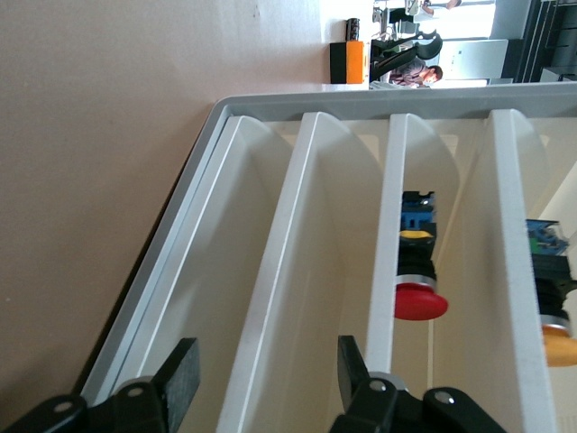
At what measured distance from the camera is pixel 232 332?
0.29 metres

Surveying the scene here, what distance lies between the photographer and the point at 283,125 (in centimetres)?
29.4

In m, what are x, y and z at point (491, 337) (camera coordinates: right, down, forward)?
(0.110, 0.064, 0.190)

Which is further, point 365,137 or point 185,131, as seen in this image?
point 365,137

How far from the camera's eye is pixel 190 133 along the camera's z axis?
0.883 feet

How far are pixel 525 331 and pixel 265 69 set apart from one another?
1.150ft

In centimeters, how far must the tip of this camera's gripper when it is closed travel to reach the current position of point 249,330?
2.9

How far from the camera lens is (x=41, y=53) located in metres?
0.16

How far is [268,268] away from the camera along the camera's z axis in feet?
0.68

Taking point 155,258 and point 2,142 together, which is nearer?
point 2,142

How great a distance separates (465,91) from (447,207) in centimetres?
10.4

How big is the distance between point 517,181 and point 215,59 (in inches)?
9.59

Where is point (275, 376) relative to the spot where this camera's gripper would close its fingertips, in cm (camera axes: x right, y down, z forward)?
(0.1, 3.2, 4.5)

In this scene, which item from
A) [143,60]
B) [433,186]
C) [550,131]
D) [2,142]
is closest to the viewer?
[2,142]

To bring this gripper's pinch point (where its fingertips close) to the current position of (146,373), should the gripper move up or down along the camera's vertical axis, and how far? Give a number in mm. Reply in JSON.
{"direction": "down", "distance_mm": 26}

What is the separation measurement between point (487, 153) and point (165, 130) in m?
0.22

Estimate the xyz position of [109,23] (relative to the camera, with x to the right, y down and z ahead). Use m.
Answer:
(-0.099, -0.107, 0.188)

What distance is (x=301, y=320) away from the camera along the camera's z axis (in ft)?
0.82

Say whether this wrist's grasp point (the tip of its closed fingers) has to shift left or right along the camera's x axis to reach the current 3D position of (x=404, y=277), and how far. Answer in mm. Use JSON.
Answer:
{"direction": "right", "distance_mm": 76}

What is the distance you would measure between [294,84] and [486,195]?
341 millimetres

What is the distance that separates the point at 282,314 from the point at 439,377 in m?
0.20

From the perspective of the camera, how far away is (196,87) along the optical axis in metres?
0.27

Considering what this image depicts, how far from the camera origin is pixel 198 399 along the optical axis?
24.5 centimetres

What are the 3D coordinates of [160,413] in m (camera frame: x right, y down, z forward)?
(-0.036, 0.054, 0.096)

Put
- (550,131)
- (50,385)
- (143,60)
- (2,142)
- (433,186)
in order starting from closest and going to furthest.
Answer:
1. (2,142)
2. (50,385)
3. (143,60)
4. (550,131)
5. (433,186)

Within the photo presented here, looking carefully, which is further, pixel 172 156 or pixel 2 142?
pixel 172 156

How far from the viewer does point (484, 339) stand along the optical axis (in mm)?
202
